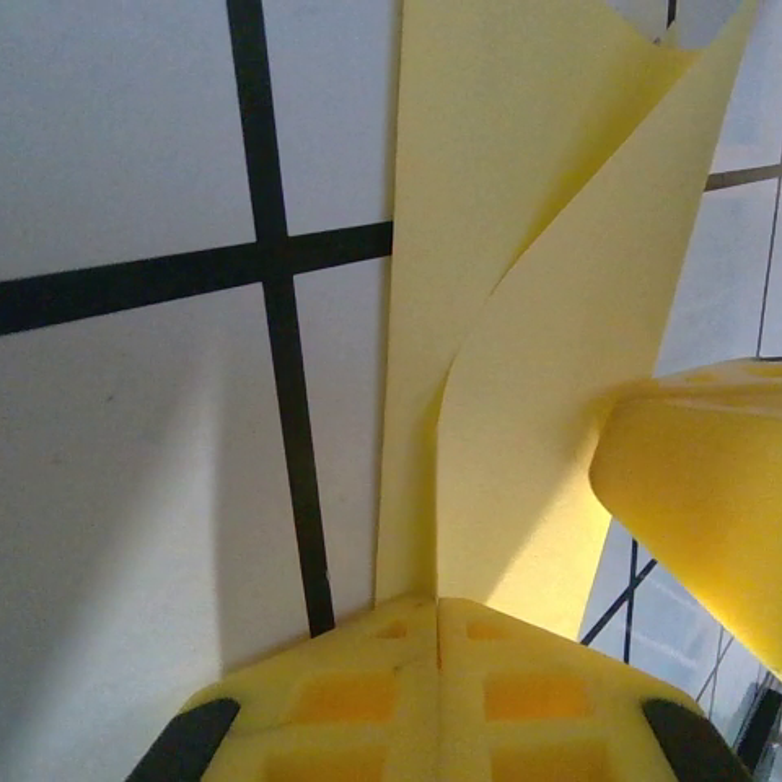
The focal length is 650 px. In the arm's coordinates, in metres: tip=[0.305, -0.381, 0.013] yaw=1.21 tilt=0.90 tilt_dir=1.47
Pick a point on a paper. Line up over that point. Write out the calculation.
Paper: at (541, 243)
Where the gripper would land: (409, 619)
Offset right in the image ≈ 0.024 m
Offset up in the image ≈ 0.054 m
Image right, in the arm's axes = (cos(yaw), sin(yaw)) = (cos(1.21), sin(1.21)) = (0.353, 0.936)
Image up, in the arm's axes = (-sin(yaw), cos(yaw)) = (-0.936, 0.353)
Move = offset right × image right + offset up × image up = 0.024 × (0.353, 0.936) + 0.054 × (-0.936, 0.353) = (-0.042, 0.042) m
Goal = tip + move = (0.305, -0.381) + (-0.042, 0.042) = (0.263, -0.339) m
Length of the move = √((-0.042)² + 0.042²) = 0.059 m
Lined up already (within 0.02 m)? 0.059 ≥ 0.02, so no
